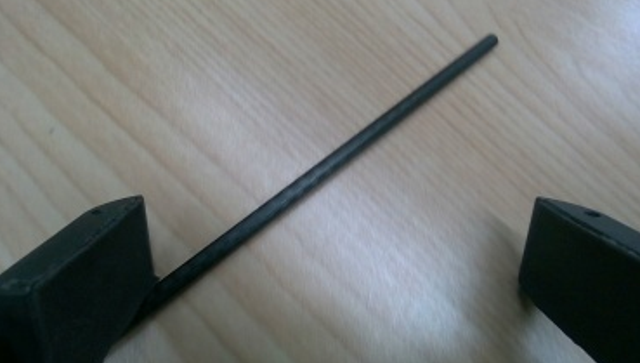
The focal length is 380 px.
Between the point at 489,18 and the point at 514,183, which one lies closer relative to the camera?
the point at 514,183

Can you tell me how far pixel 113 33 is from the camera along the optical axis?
12.0cm

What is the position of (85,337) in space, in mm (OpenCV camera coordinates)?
(-39, 26, 60)

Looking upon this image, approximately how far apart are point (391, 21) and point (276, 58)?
0.040 m

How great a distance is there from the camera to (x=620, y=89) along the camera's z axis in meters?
0.120

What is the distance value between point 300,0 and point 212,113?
5.1 cm

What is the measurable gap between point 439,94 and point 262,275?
0.074 meters

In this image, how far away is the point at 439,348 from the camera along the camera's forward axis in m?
0.090

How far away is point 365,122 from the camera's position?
11.1cm

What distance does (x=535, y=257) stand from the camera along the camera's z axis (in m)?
0.082

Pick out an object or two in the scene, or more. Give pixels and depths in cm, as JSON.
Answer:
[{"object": "rod", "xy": [342, 155], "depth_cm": 10.6}]

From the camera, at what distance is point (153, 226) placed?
97 millimetres

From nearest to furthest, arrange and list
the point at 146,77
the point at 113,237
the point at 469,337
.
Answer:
the point at 113,237 → the point at 469,337 → the point at 146,77

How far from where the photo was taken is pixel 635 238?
0.215ft

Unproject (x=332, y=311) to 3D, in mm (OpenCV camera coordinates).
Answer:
(3, 32, 91)

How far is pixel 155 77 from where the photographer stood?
0.114 m

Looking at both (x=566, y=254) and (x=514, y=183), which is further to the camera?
(x=514, y=183)
